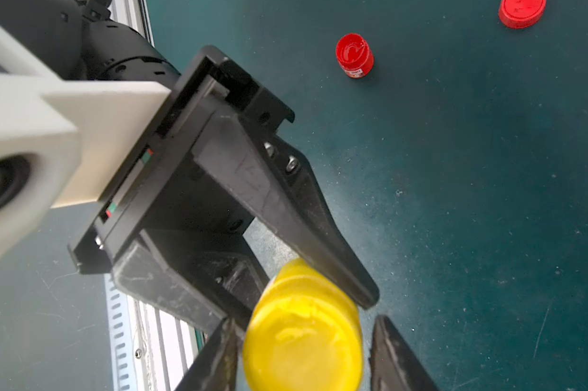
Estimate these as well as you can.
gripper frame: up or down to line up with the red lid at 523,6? It's up in the gripper's frame.
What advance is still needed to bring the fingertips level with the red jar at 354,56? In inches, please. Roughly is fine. Something like 10 in.
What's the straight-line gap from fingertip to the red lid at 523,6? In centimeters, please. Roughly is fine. About 32 cm straight-line.
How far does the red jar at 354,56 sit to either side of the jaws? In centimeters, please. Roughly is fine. 5 cm right, more or less.
